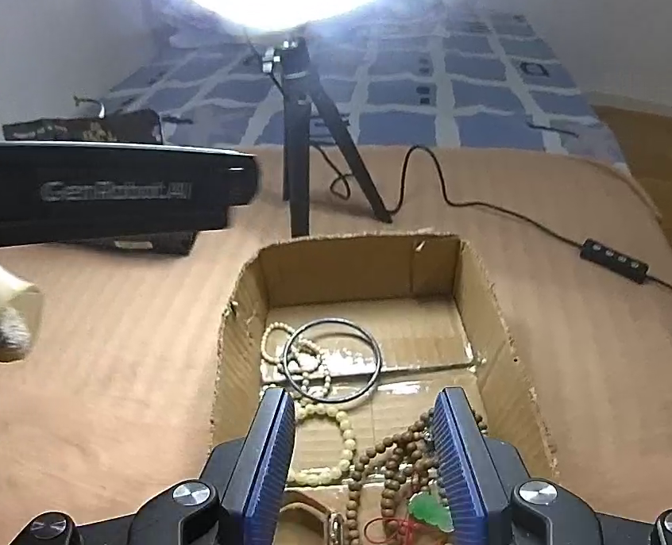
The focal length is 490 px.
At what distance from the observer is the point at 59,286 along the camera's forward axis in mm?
451

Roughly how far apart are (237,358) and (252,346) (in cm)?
3.2

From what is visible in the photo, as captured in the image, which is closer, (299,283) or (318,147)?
(299,283)

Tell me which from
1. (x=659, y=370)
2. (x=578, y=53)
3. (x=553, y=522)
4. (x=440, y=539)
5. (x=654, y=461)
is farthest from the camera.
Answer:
(x=578, y=53)

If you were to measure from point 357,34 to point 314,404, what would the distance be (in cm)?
99.6

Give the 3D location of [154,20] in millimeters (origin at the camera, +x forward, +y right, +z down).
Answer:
(1077, -475, -646)

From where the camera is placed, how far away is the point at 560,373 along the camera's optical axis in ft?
1.10

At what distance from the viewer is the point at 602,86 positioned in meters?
1.46

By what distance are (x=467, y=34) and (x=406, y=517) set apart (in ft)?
3.77

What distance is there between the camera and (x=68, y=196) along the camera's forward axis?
8.4cm

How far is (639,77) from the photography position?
1.40 m

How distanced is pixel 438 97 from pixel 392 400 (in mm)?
591

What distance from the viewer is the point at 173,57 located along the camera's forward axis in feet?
3.58

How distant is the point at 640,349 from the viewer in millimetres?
341

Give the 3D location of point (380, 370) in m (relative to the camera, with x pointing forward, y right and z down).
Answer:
(0.342, 0.031, 0.069)

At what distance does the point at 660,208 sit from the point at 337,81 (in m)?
0.87

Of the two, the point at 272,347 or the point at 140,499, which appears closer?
the point at 140,499

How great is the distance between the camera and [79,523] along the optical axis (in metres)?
0.27

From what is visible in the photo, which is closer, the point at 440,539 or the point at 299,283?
the point at 440,539

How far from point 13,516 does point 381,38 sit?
1115mm

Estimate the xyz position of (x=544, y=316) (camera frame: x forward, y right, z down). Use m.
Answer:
(0.379, 0.173, 0.036)

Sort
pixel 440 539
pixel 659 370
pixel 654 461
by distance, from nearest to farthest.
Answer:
pixel 440 539, pixel 654 461, pixel 659 370

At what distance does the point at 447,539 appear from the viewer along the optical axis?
0.794ft
